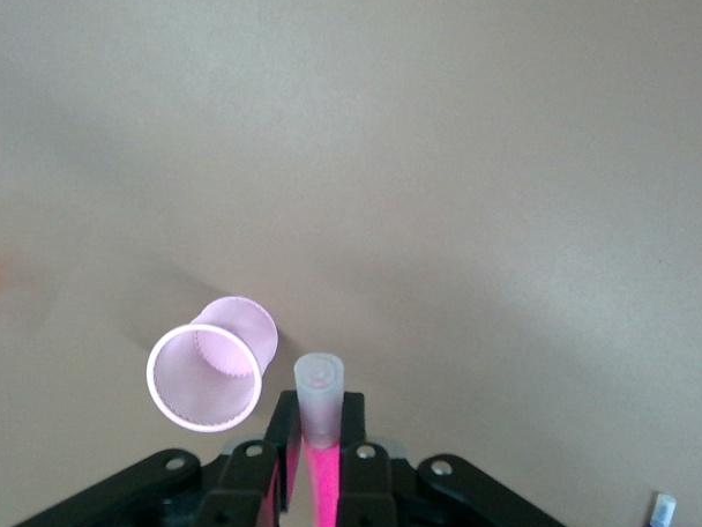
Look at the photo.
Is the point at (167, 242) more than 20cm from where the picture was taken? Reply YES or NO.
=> YES
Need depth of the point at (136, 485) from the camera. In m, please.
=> 0.101m
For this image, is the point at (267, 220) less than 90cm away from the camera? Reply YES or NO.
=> YES
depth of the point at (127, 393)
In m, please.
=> 0.451m
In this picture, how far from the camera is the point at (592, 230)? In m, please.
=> 0.409m
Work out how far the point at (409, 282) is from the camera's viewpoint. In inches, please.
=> 16.6in
